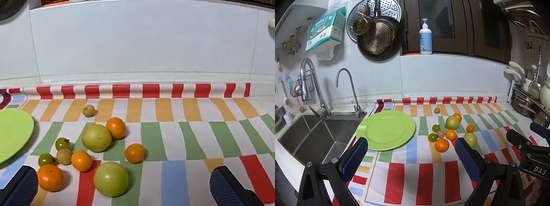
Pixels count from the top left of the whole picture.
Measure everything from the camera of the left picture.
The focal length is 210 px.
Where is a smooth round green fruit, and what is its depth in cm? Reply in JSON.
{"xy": [111, 178], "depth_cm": 26.2}
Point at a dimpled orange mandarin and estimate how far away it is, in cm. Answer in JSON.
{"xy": [50, 177], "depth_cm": 27.2}
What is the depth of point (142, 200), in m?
0.267
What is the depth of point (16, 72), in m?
0.542
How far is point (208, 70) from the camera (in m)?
0.512
